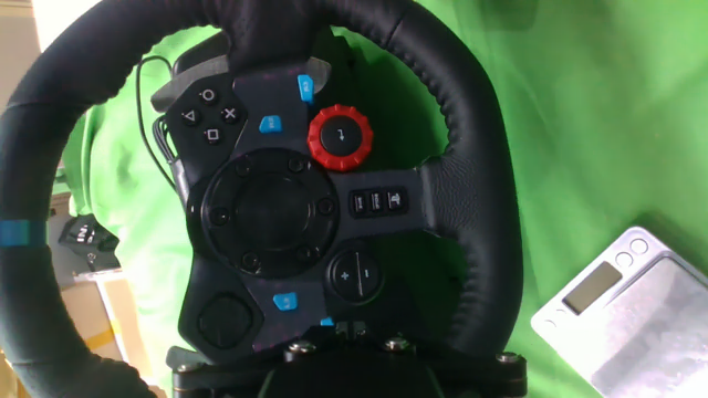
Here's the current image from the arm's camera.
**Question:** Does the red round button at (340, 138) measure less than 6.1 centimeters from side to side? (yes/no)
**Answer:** yes

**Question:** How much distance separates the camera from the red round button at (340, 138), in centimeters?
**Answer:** 26.7

